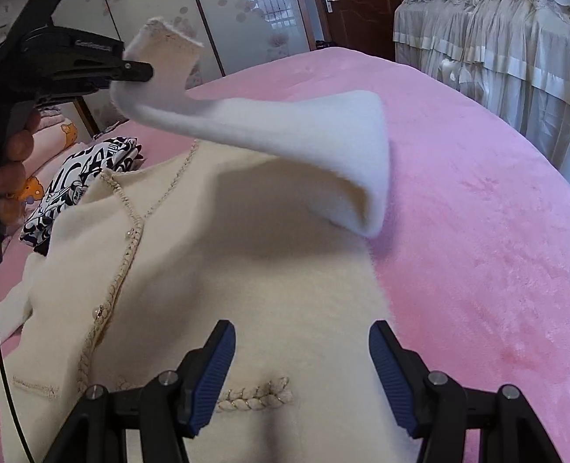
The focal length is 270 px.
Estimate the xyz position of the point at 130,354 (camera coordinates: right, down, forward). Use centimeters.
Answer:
(-12.9, 9.7, 17.7)

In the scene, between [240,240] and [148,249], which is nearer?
[240,240]

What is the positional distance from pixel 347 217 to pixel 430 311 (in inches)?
3.99

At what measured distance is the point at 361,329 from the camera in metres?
0.152

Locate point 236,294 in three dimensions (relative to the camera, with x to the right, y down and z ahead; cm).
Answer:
(-3.7, 4.8, 19.8)

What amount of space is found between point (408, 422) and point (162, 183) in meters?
0.429

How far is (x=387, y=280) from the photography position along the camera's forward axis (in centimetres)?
17.5

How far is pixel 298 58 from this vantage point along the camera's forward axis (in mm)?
1056

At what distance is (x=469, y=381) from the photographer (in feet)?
0.359

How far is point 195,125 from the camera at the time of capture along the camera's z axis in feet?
0.575

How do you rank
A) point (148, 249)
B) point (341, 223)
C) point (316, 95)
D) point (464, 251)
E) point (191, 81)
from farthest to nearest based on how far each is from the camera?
1. point (191, 81)
2. point (316, 95)
3. point (148, 249)
4. point (341, 223)
5. point (464, 251)

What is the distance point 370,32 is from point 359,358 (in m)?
2.883

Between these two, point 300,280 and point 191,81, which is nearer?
point 300,280

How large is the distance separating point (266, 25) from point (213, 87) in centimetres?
103.5

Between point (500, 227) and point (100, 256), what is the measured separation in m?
0.458

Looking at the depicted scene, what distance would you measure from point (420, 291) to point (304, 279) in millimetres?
84

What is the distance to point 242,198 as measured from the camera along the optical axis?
29.0 cm

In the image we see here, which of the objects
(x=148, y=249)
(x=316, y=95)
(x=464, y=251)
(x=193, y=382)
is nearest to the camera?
(x=193, y=382)

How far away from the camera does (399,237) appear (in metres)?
0.199

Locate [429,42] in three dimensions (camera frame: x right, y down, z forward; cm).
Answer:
(68.0, -95.4, 92.9)

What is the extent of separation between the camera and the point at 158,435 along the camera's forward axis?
1.86 inches

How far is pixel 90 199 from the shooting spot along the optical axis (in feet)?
1.296
